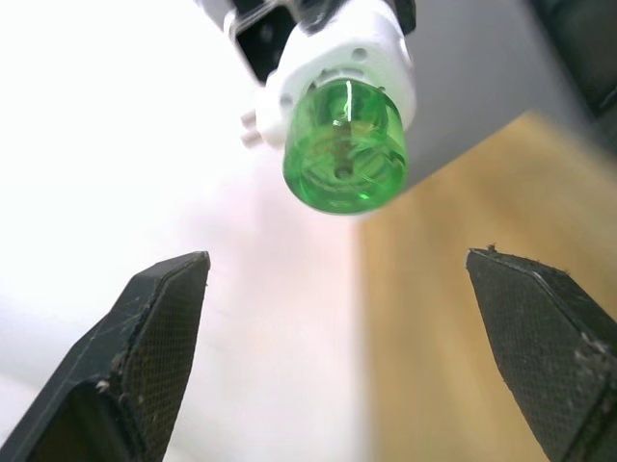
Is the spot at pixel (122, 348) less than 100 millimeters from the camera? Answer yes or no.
Yes.
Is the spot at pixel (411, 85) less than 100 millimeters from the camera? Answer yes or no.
No.
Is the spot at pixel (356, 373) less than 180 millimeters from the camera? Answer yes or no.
No.
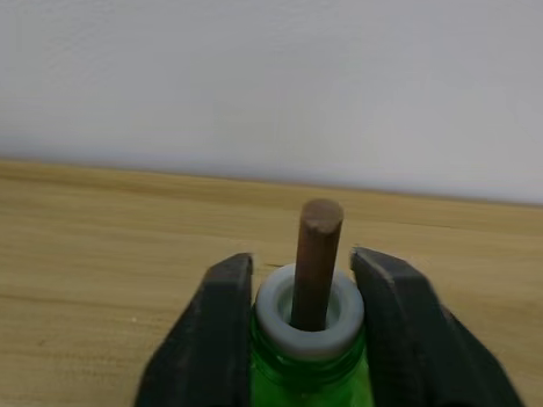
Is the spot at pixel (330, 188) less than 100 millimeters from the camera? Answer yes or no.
No.
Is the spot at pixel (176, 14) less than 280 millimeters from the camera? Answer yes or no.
Yes.
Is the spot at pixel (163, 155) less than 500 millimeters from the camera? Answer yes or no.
Yes.
